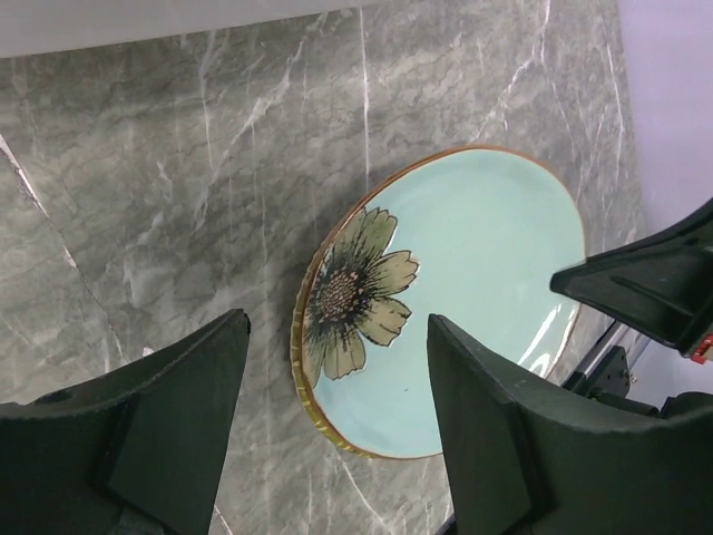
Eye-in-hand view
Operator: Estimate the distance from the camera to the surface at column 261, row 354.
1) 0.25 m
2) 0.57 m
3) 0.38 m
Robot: 1)
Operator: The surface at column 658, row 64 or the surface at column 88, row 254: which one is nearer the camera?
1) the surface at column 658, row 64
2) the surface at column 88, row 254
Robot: 2)
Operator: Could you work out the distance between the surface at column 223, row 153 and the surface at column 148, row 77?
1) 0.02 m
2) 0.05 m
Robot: 2)
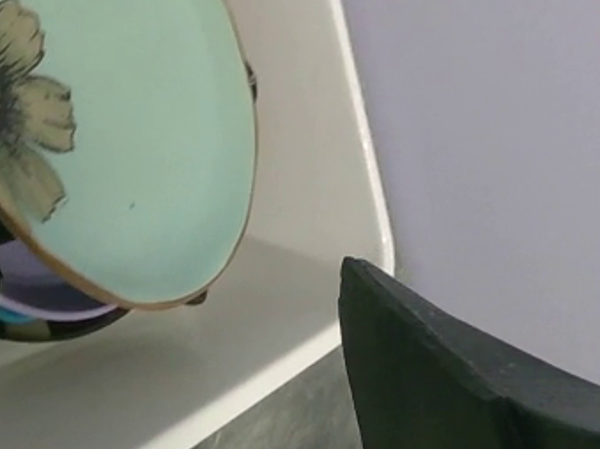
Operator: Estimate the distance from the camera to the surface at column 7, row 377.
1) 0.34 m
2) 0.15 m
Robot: 1)
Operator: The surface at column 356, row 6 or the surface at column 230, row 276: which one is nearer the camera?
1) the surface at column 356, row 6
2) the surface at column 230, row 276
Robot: 2)
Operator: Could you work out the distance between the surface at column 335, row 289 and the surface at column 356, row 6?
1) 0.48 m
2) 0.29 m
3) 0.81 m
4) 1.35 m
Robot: 1)
